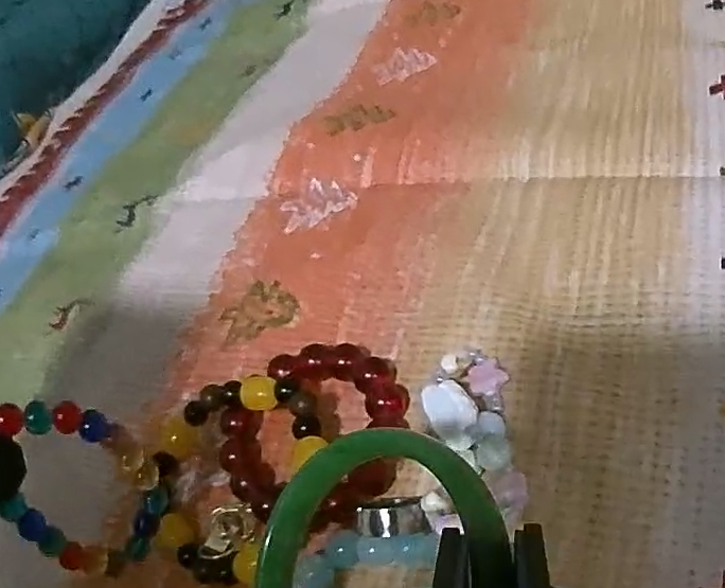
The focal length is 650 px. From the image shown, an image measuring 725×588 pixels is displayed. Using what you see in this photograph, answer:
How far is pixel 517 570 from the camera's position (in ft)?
0.32

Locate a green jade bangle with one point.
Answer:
(292, 530)

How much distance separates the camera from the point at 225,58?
1.697 ft

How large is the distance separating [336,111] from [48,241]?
0.23 meters

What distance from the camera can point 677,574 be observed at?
0.467 ft

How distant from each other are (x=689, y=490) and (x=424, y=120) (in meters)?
0.23

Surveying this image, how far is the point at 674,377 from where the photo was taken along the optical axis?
18.1cm

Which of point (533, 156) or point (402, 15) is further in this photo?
point (402, 15)

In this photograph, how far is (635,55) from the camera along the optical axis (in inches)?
12.18

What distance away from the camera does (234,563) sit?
0.639 ft

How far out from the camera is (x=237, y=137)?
0.40 meters

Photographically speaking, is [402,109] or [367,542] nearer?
[367,542]

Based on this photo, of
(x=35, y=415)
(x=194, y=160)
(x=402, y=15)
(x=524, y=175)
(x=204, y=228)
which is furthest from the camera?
(x=402, y=15)

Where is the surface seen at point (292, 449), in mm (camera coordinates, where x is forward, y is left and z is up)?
(223, 26, -53)

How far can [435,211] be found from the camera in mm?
276

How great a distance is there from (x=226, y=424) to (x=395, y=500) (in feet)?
0.25

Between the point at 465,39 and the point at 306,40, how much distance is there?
0.14 metres

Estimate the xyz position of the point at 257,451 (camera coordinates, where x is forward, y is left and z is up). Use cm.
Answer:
(22.8, 3.9, -5.5)
